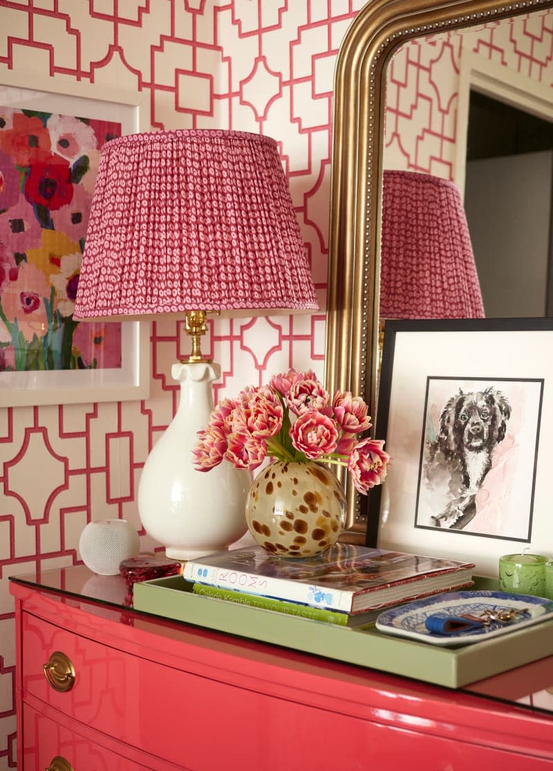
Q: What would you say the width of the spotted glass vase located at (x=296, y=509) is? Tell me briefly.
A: I'd put it at 0.15 m.
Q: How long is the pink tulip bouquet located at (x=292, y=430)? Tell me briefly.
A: Looks like 0.27 m.
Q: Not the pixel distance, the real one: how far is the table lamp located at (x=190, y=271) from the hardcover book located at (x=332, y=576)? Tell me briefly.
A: Close to 0.51 m.
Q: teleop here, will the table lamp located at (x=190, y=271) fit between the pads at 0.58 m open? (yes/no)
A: Yes.
